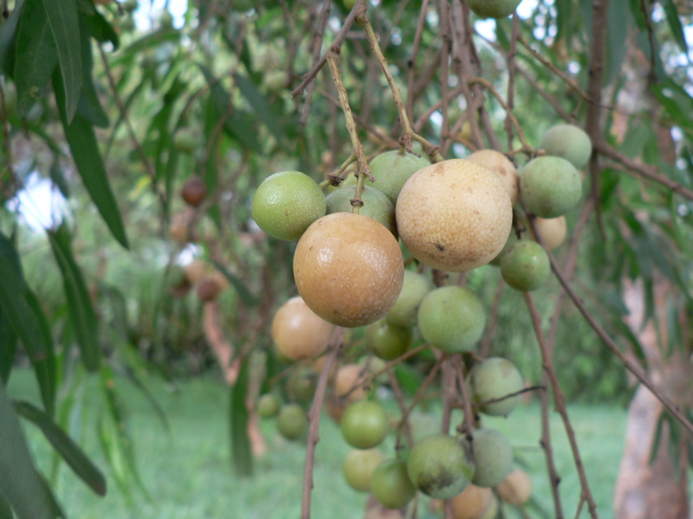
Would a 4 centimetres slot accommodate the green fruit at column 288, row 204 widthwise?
yes
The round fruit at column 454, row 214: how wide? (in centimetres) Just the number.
2.4
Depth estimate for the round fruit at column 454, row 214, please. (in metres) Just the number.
0.179
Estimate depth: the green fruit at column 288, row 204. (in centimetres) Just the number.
18.8
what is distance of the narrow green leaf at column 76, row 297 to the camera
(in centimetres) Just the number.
34.3
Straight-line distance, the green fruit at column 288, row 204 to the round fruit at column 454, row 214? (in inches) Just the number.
1.4
